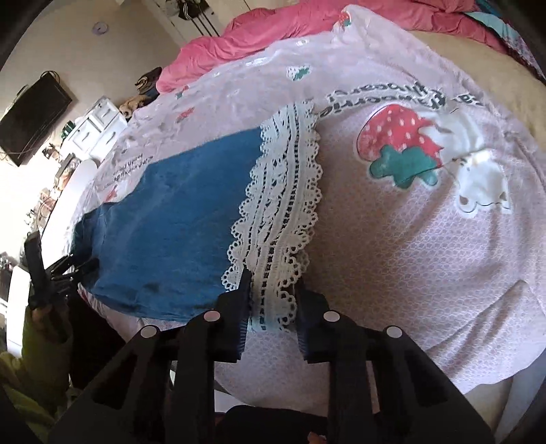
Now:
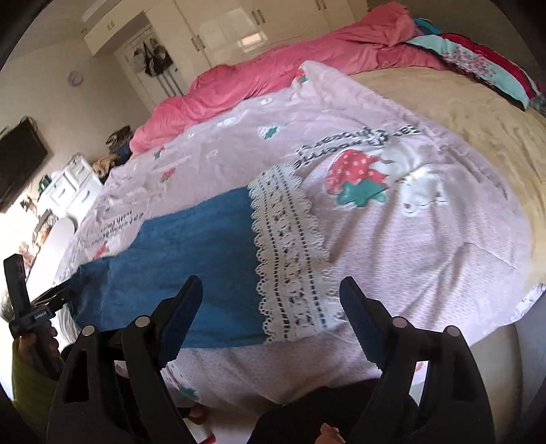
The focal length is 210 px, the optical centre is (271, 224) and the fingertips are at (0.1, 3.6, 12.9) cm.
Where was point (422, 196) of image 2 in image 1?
[484, 191]
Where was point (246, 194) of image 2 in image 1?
[258, 135]
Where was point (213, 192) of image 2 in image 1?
[224, 133]
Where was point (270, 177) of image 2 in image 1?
[284, 116]
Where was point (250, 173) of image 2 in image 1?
[268, 114]
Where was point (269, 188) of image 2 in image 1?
[283, 129]
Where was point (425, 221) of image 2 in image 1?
[481, 229]
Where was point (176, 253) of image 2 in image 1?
[170, 201]
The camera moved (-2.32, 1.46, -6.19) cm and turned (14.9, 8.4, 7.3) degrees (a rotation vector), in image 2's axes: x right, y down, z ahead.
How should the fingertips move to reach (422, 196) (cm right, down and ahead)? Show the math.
Same point in image 1: (484, 191)
Lens distortion: too large to triangulate
Depth by eye ≈ 18.4 cm
Right of the camera ≈ 16.6 cm
Down from the camera ≈ -3.1 cm
Offset = (right, down, depth) − fingertips = (16.6, -3.1, 18.4) − (0.1, 3.6, 12.9) = (16.5, -6.7, 5.5) cm
Between the fingers? no
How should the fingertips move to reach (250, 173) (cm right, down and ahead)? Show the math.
Same point in image 1: (268, 114)
Lens distortion: noticeable, but triangulation still works here
With the camera's turn undone = (268, 114) rotated by (-14.9, -8.4, -7.3) degrees = (229, 178)
Shift in x = 229 − 250 = -21 px
Pixels from centre = 229 − 271 = -42 px
Depth = (focal length × move right − pixels from centre × move ahead) / shift = (210 × (-2.32) − (-42) × (-6.19)) / (-21) = (-487.2 − 259.98) / (-21) = -747.18 / (-21) = 35.6 cm
Right of the camera ≈ -3.6 cm
Down from the camera ≈ -8.8 cm
Offset = (right, down, depth) − fingertips = (-3.6, -8.8, 35.6) − (0.1, 3.6, 12.9) = (-3.7, -12.4, 22.7) cm
Between the fingers? no
